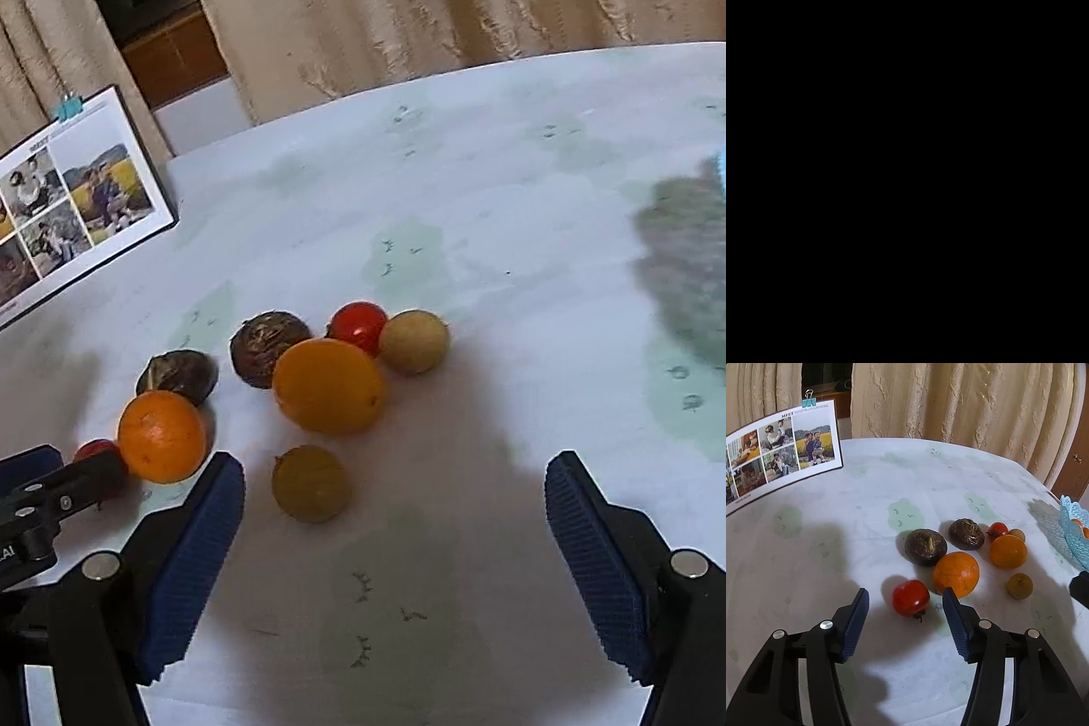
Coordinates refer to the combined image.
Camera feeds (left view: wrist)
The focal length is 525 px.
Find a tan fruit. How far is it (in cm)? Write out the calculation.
Position in the image: (311, 483)
Opposite edges: (289, 449), (331, 518)
Apparent size = √((331 - 289)² + (518 - 449)²) = 81 px
Physical size ≈ 2.7 cm
Distance from the camera = focal length × physical size / apparent size = 525 × 2.7 / 81 = 17.5 cm
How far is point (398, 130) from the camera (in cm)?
40.9
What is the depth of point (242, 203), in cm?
40.1
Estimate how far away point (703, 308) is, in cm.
18.6
